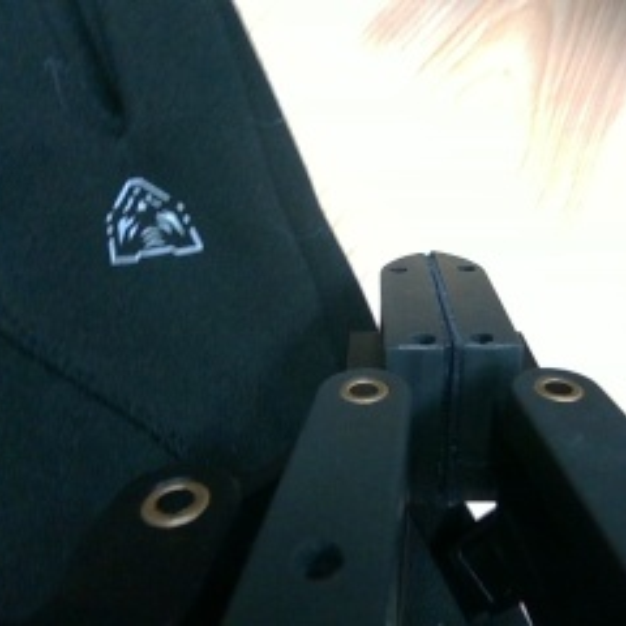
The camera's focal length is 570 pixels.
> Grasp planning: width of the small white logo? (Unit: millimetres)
Width-wise, the small white logo comes in at 14 millimetres.
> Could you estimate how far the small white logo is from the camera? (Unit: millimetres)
Measured from the camera, the small white logo is 102 millimetres away.
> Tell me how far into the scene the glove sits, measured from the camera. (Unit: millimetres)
The distance from the camera to the glove comes out to 90 millimetres.
